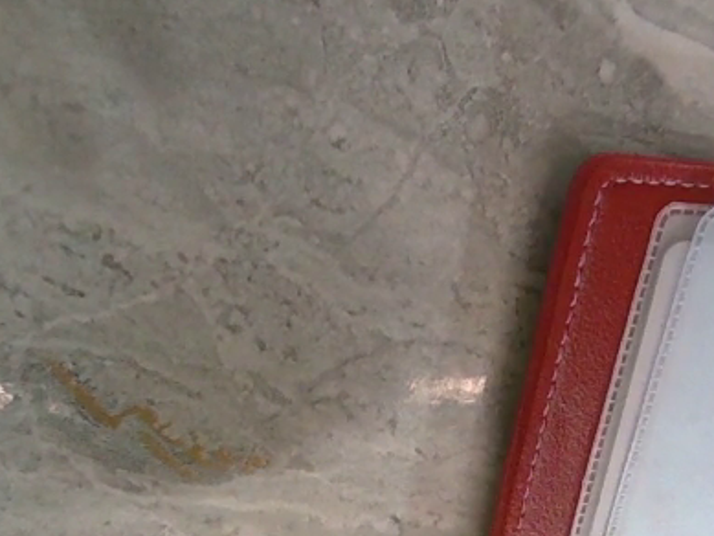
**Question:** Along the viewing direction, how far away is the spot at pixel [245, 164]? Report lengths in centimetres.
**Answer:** 9.1 centimetres

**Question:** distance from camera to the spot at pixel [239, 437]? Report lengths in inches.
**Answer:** 4.1 inches

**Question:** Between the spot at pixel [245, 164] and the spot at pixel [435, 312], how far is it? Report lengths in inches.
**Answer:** 1.3 inches

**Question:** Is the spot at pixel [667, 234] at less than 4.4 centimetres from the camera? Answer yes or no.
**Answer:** no

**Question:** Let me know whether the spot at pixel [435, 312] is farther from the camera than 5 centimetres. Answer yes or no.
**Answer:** yes

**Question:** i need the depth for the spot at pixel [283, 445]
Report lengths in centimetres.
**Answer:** 10.5 centimetres

